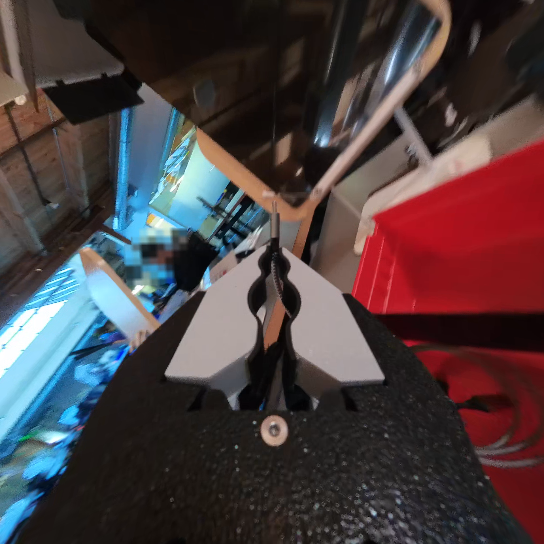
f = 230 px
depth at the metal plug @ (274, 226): 0.138 m
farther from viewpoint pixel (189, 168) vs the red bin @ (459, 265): Pixel (189, 168)
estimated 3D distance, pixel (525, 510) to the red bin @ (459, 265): 0.228 m
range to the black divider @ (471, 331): 0.205 m
